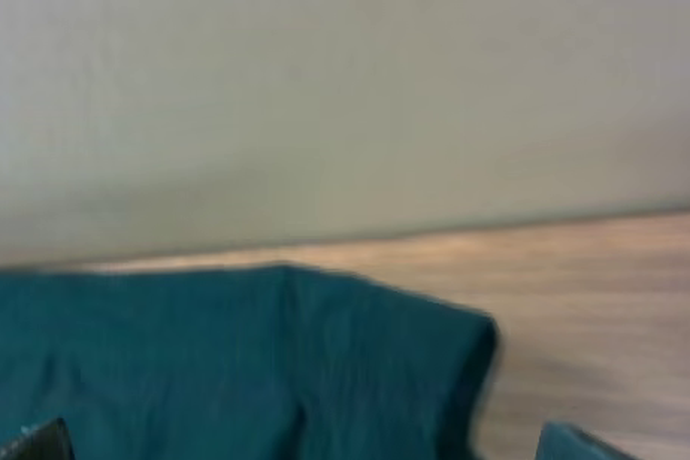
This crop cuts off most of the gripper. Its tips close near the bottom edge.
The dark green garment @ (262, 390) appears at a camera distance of 252 mm.
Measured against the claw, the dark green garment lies left.
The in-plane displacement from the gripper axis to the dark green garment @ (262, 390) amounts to 28 mm left and 92 mm down.
